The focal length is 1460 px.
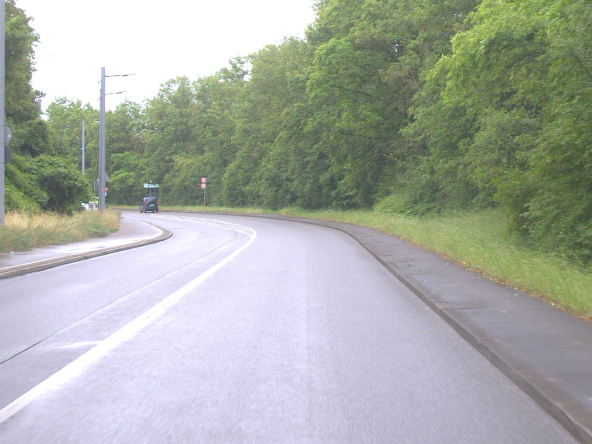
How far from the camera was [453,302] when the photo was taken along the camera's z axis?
743 inches

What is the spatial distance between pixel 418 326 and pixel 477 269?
994 centimetres

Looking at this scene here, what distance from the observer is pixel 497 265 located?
25086 millimetres

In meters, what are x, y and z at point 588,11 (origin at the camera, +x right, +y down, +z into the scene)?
(5.40, -3.86, 26.75)

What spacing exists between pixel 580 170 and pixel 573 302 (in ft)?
30.7

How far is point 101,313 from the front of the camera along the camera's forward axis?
1914 cm

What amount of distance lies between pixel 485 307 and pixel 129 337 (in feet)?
15.0

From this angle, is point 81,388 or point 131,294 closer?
point 81,388

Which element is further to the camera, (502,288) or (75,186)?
(75,186)

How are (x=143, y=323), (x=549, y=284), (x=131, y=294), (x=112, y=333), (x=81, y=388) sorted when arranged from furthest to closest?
(x=131, y=294) > (x=549, y=284) > (x=143, y=323) > (x=112, y=333) > (x=81, y=388)

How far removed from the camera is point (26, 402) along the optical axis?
1077cm

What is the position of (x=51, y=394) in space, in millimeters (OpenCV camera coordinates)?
(-1914, 1340, 11450)

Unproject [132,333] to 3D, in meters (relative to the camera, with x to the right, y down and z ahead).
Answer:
(-1.83, 1.23, 16.32)

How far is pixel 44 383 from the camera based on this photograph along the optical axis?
12105 millimetres

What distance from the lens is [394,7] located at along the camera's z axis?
7849 centimetres

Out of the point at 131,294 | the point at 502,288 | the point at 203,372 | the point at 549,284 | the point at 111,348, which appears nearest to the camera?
the point at 203,372

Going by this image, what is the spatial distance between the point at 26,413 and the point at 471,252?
19993 mm

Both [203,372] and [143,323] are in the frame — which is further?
[143,323]

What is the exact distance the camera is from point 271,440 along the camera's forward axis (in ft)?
30.1

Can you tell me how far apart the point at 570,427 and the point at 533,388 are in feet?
5.58

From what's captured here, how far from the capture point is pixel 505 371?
12.3m

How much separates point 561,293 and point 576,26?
10498 mm

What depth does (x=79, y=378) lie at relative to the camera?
40.6ft
